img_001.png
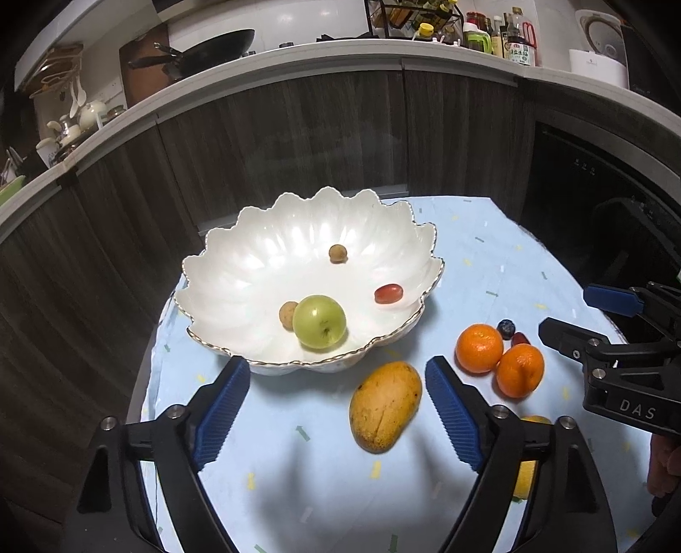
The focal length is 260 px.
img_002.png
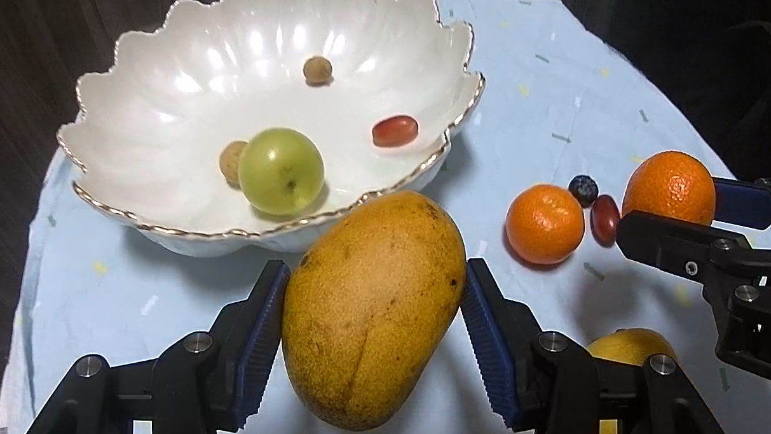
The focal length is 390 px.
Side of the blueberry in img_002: right.
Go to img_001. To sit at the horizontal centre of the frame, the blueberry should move left.
